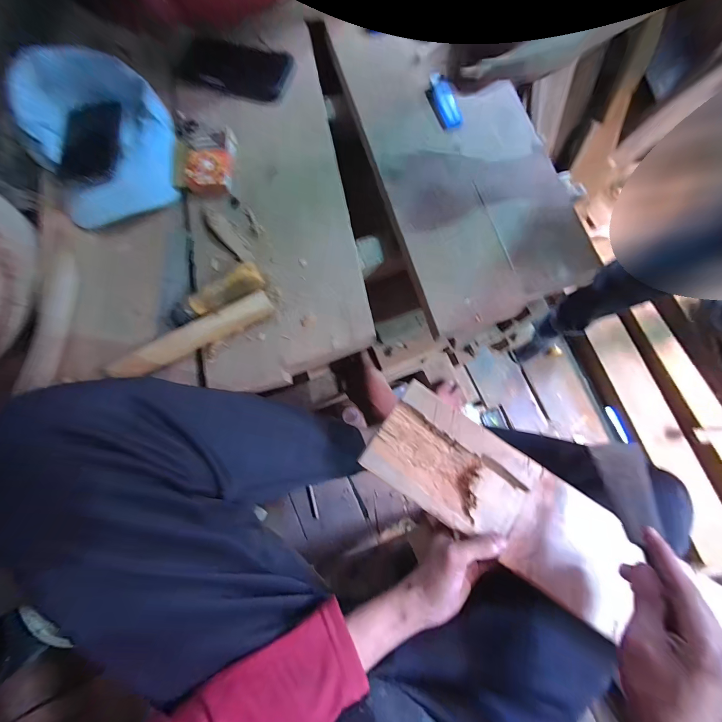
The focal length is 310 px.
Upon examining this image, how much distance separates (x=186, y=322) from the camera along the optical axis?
37.5cm

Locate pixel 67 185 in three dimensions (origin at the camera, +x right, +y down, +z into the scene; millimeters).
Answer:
(-381, -228, 402)

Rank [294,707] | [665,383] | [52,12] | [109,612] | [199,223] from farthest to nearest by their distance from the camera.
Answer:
[665,383] > [52,12] > [199,223] > [294,707] > [109,612]

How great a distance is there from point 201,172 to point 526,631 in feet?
2.262

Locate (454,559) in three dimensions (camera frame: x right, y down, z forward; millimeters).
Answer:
(97, 206, 321)

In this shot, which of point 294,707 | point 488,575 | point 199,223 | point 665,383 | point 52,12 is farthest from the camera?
point 665,383

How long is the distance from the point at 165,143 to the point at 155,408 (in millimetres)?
389

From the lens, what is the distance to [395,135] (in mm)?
432

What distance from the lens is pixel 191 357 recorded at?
0.386 meters

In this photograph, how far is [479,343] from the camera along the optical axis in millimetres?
540

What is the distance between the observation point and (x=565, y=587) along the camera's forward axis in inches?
13.44

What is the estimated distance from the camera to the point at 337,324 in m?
0.381

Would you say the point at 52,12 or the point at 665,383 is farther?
the point at 665,383

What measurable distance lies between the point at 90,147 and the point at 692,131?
4.322 feet

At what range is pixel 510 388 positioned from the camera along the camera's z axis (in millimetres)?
1022

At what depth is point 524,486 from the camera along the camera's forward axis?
14.19 inches

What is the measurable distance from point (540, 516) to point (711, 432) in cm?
94.9

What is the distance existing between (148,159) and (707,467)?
57.80 inches

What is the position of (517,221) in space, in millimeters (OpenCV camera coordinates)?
(199, -177, 394)

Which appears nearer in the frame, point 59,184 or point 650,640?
point 650,640

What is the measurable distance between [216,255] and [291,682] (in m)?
0.467

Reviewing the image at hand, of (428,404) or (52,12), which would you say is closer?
(428,404)

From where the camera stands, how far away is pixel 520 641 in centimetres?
35.8
